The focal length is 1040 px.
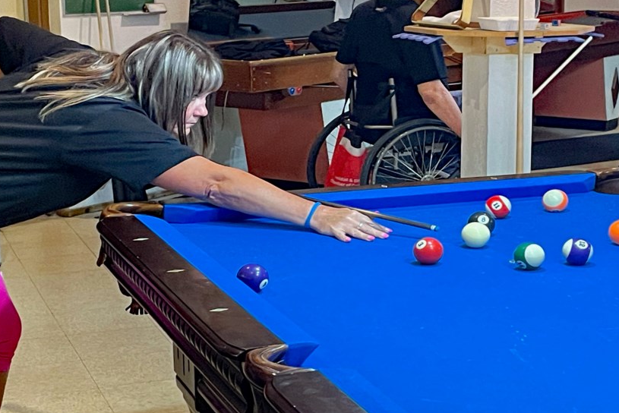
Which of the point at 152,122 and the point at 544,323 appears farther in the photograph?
the point at 152,122

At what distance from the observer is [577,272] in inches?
78.0

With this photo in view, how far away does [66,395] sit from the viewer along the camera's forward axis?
309 cm

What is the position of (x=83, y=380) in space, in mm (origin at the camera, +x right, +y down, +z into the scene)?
(-695, 537, 3200)

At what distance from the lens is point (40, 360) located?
336 centimetres

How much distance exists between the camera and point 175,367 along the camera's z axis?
228 centimetres

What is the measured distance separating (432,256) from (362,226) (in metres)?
0.25

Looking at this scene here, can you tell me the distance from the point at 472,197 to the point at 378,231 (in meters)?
0.43

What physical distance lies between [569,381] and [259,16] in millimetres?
4508

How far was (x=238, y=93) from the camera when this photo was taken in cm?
517

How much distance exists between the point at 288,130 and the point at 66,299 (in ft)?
6.21

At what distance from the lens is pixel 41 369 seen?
329 centimetres

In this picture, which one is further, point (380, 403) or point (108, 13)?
point (108, 13)

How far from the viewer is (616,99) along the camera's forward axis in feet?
23.1

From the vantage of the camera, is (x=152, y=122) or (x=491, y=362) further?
(x=152, y=122)

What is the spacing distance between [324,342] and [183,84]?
905mm

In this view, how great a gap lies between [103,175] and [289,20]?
372cm

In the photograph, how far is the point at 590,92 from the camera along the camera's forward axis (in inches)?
278

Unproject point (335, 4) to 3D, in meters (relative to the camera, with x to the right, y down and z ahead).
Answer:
(0.15, -1.17, 6.03)

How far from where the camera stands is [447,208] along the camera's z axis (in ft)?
8.23

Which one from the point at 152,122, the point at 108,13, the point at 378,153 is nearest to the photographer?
the point at 152,122

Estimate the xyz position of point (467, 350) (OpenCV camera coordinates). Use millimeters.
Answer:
(237, 216, 1552)

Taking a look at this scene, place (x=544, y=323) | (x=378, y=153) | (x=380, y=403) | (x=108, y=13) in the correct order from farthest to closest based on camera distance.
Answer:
(x=108, y=13) → (x=378, y=153) → (x=544, y=323) → (x=380, y=403)
